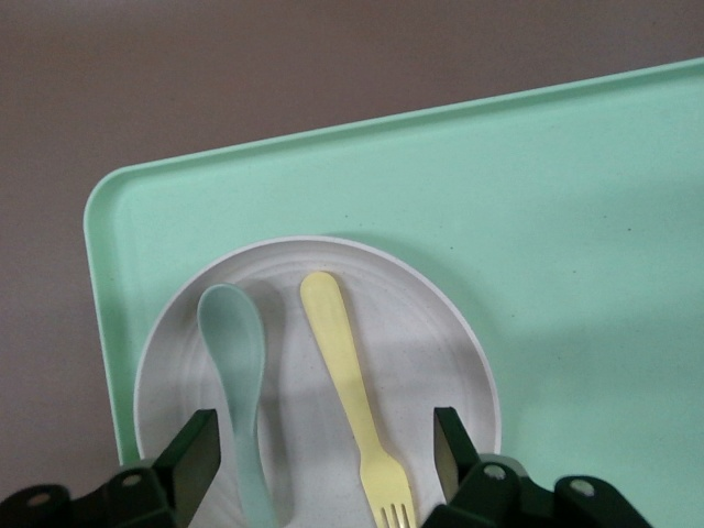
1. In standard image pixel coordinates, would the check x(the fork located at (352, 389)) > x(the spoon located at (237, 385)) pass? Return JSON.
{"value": "yes"}
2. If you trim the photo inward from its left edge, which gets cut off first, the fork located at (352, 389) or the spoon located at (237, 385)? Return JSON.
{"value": "the spoon"}
